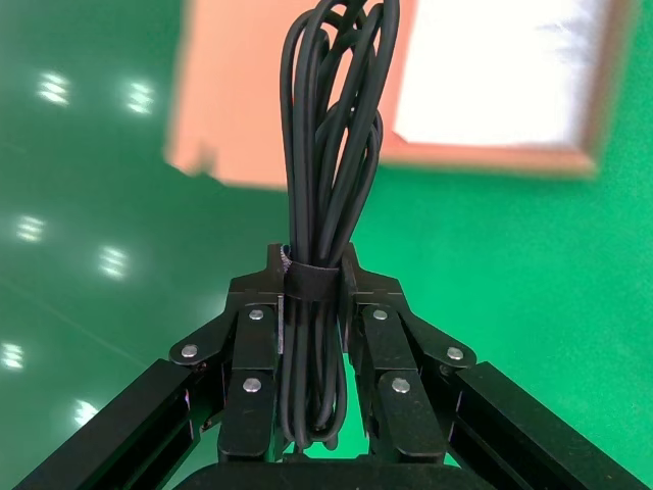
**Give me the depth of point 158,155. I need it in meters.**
About 0.553 m

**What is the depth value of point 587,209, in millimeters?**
About 363 mm

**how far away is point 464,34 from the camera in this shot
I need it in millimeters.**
About 401 mm

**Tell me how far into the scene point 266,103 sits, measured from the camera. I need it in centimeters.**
About 43.8 cm

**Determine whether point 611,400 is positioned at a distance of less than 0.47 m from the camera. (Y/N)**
Y

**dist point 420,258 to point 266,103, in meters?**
About 0.212 m

